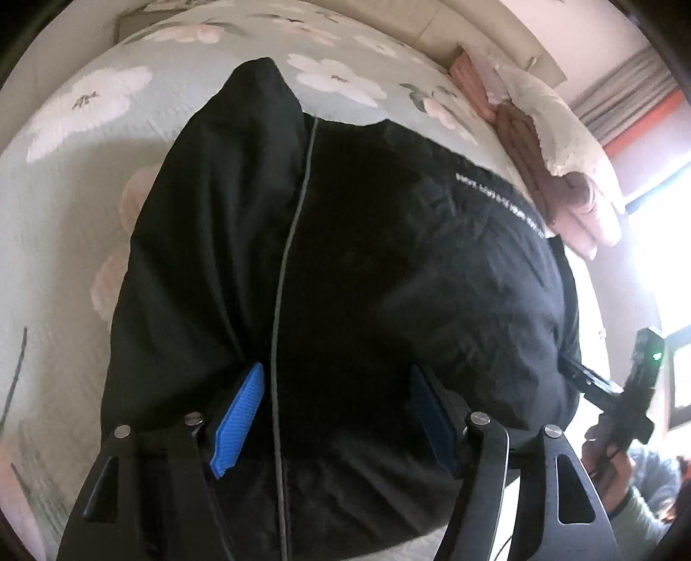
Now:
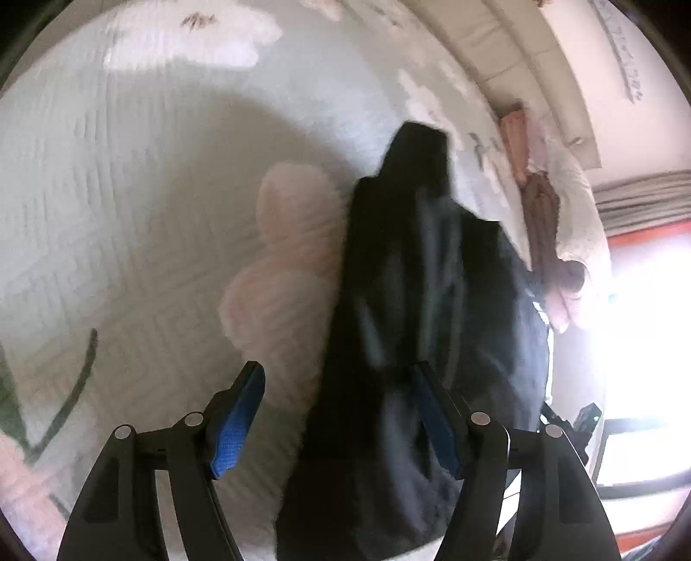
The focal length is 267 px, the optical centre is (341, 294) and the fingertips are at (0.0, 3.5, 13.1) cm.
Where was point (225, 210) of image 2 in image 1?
[97, 219]
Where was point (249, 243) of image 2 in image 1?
[116, 234]
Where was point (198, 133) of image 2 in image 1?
[80, 178]
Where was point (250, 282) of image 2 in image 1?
[114, 264]
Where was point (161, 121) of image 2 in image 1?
[58, 180]
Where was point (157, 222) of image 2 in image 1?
[57, 243]
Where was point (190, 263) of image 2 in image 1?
[76, 263]
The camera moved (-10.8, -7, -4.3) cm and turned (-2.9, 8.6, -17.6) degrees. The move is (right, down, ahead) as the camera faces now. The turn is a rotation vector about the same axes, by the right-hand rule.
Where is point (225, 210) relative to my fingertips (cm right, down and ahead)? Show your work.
Match in image 1: (97, 219)
Lens distortion: too large to triangulate
Depth by eye ≈ 14.4 cm
Right of the camera ≈ -7.0 cm
Down from the camera ≈ -5.1 cm
From the fingertips = (right, down, depth) − fingertips = (-7.0, -5.1, 14.4) − (0.0, 3.5, 13.1) = (-7.0, -8.6, 1.3) cm
Between the fingers? no
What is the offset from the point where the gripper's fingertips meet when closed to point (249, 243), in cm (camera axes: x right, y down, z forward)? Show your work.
Match in image 1: (116, 234)
Lens distortion: too large to triangulate
Depth by eye ≈ 15.2 cm
Right of the camera ≈ -5.6 cm
Down from the camera ≈ -3.1 cm
From the fingertips = (right, down, depth) − fingertips = (-5.6, -3.1, 15.2) − (0.0, 3.5, 13.1) = (-5.6, -6.6, 2.1) cm
Between the fingers? no
